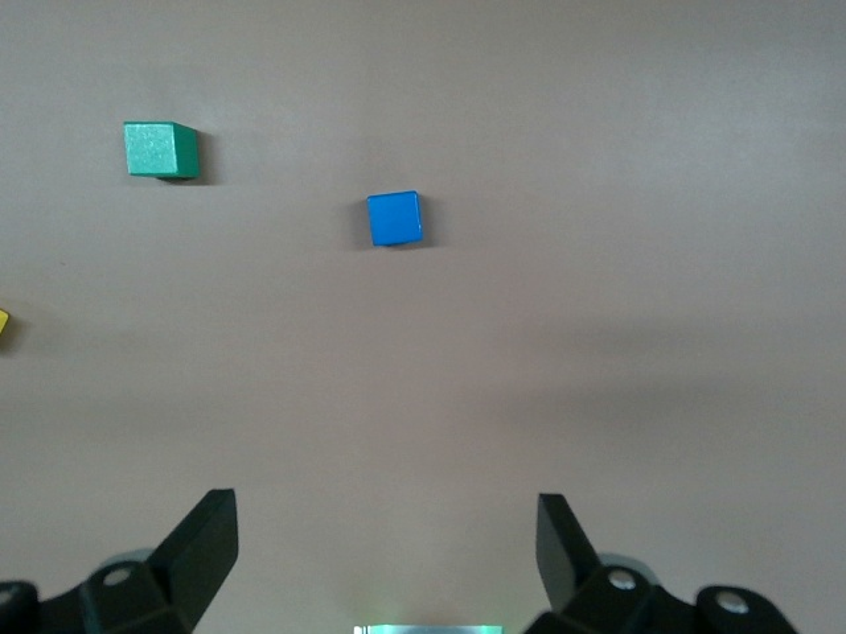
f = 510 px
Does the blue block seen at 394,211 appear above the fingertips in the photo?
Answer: Yes.
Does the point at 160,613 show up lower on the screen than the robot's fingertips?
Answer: Yes.
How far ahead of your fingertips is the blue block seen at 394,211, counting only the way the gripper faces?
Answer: 364 millimetres or so.
